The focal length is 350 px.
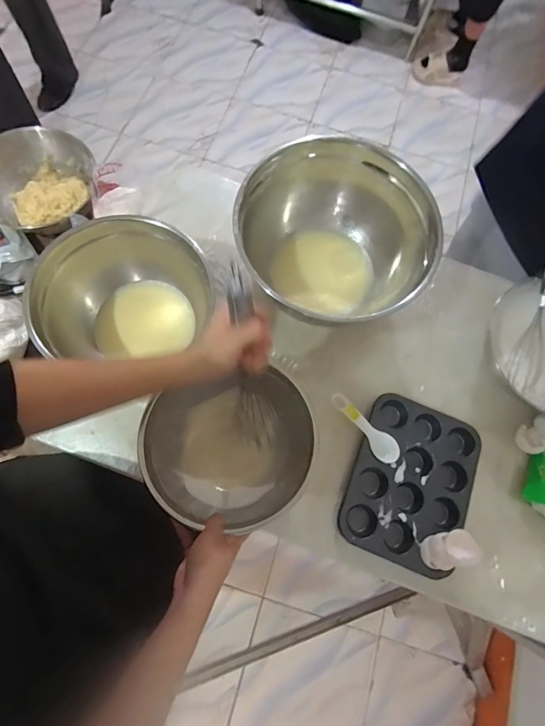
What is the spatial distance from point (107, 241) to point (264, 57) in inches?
72.93

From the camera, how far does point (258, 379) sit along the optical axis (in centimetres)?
58.2

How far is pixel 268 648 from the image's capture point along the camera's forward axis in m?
1.05

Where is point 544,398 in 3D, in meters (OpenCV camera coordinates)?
(0.476, 0.062, 0.621)

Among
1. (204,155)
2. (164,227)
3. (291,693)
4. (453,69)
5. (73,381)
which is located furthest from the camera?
(453,69)

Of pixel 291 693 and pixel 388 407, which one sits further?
pixel 291 693

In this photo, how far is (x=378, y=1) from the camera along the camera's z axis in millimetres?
1759

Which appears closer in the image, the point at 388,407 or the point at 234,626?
the point at 388,407

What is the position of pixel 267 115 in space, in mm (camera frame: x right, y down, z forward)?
(-24, -1150, 1648)

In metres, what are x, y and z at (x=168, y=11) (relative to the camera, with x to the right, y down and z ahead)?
(-0.535, -1.811, 1.826)

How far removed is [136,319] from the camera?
64.4 centimetres

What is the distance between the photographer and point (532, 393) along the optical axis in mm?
621

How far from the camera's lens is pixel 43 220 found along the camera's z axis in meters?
0.75

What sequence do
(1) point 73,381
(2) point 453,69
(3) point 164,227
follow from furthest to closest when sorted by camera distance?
(2) point 453,69 → (3) point 164,227 → (1) point 73,381

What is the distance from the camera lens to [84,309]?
20.52 inches

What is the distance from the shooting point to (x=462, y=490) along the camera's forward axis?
56.9cm

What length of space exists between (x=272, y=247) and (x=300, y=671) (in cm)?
121.5

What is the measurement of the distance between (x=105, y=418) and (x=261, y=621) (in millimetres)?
954

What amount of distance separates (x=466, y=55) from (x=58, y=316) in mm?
2328

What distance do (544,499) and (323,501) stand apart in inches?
13.68

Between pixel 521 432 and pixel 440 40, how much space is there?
2.16 m

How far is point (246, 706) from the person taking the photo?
3.443ft

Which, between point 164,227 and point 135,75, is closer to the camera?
point 164,227
